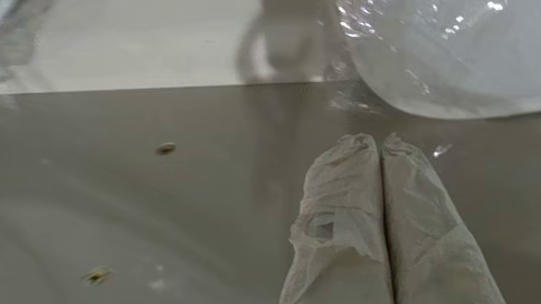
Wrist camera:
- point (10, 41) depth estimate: 278 millimetres
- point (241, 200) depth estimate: 215 millimetres
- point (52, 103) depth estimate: 292 millimetres
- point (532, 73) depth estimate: 183 millimetres
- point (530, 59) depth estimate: 179 millimetres
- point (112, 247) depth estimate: 215 millimetres
